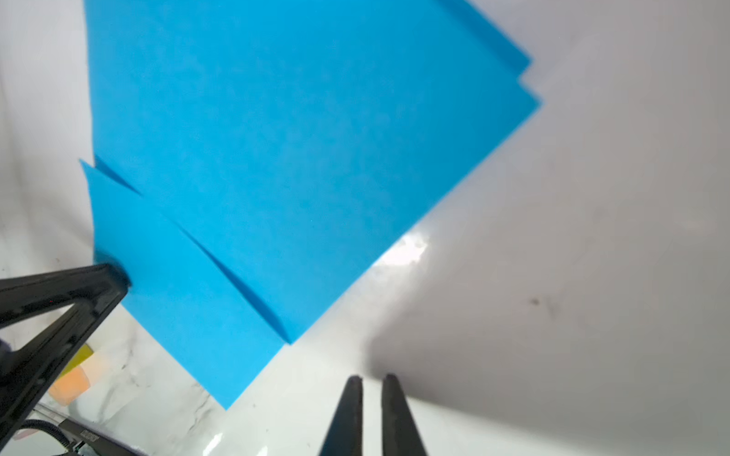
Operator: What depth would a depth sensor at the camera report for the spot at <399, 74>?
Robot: 5.7 cm
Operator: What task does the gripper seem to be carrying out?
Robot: It seems to be handling or folding thin sheets of paper.
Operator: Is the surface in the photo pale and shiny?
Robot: Yes, it is.
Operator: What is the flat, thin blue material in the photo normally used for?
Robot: Coloured paper is normally used for crafts, folding or writing notes.
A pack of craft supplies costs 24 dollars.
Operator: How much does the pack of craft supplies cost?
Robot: 24 dollars
